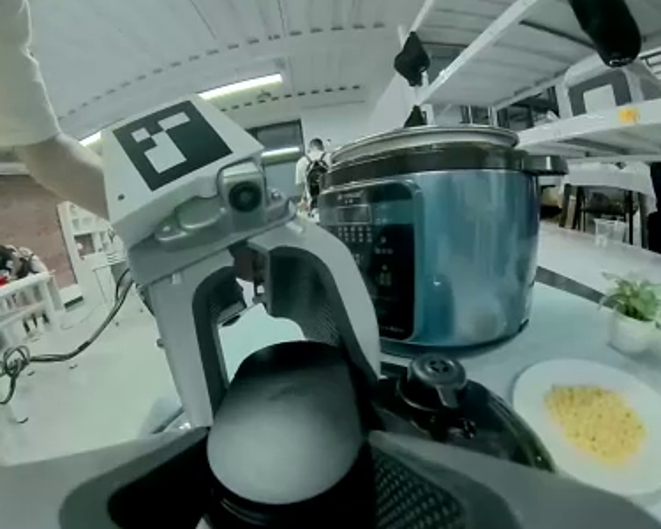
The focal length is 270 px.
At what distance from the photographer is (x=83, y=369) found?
1.460 m

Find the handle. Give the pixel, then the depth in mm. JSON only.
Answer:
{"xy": [281, 434], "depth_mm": 77}

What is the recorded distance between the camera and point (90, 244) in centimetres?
401.8

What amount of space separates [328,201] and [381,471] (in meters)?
0.236

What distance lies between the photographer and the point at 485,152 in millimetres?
204

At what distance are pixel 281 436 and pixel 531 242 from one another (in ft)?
0.889

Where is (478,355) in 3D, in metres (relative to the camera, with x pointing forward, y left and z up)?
(0.256, -0.157, -0.090)

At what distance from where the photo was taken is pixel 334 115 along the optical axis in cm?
462.4

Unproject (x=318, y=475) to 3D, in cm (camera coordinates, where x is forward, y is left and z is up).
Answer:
(6.4, 0.2, -6.2)

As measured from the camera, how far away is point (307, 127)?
464.7cm

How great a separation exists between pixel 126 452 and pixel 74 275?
598.4cm

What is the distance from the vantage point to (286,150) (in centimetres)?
478.9

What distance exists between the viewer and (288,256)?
0.151 metres

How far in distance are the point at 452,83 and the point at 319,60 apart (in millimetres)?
2911

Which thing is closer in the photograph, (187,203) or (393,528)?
(393,528)

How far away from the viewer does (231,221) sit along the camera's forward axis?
14.3 cm

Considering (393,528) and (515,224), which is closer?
(393,528)

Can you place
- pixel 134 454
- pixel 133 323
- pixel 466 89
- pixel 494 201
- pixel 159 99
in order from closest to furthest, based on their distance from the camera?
pixel 134 454 < pixel 494 201 < pixel 466 89 < pixel 133 323 < pixel 159 99
